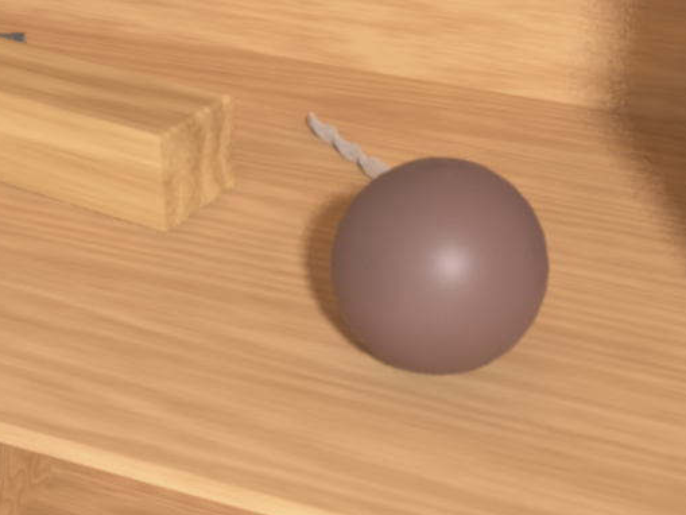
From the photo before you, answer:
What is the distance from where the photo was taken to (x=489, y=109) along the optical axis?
1.723 feet

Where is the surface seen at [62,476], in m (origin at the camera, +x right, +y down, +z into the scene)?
(-0.167, 0.130, 0.762)

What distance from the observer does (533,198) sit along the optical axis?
0.457 m

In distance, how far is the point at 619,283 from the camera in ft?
1.336

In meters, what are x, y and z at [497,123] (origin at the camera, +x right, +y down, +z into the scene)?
(0.063, -0.054, 0.514)

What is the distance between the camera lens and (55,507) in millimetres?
744

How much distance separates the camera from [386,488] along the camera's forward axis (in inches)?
12.59

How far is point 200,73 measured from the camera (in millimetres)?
553

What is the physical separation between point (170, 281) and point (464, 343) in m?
0.113

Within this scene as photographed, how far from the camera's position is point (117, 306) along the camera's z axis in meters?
0.391

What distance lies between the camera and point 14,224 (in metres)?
0.435

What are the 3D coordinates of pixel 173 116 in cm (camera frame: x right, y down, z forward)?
(-5.6, -4.7, 42.6)

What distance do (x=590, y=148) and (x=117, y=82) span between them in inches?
7.17

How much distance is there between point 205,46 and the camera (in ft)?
1.907

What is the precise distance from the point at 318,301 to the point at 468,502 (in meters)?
0.100
